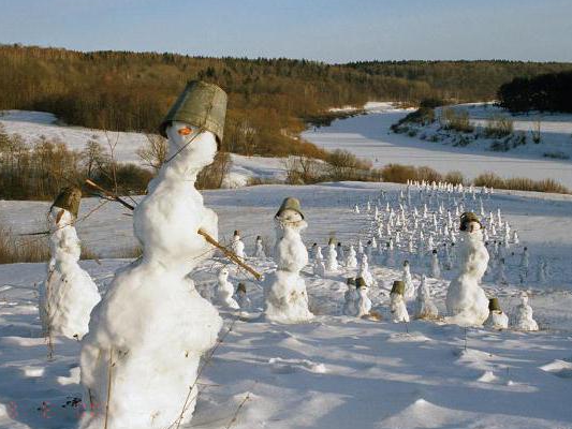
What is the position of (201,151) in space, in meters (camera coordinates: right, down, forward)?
(-0.43, -0.32, 3.20)

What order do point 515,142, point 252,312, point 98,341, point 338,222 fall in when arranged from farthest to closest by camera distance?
point 515,142, point 338,222, point 252,312, point 98,341

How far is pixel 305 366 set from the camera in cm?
431

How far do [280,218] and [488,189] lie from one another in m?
19.7

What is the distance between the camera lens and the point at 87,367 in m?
3.18

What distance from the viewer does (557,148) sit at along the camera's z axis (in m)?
41.9

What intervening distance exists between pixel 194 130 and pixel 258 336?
286cm

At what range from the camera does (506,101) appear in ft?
193

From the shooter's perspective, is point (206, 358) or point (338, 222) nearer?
point (206, 358)

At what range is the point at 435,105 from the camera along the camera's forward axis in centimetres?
7191

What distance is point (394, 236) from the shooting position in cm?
1750

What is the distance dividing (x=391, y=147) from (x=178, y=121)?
168 feet

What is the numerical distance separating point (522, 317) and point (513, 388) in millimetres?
4415

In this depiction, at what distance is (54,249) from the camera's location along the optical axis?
6178 millimetres

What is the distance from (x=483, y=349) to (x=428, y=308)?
3757 mm

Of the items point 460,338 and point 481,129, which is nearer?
point 460,338

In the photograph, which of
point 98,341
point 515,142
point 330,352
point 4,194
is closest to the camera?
point 98,341

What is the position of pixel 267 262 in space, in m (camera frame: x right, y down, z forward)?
(-0.40, 1.06, 13.78)

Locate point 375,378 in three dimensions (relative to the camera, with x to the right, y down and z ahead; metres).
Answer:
(0.59, 1.08, 4.08)

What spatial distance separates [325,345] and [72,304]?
255cm

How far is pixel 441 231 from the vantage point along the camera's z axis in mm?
17898

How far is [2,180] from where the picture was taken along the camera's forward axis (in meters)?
29.8

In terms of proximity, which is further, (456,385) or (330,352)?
(330,352)
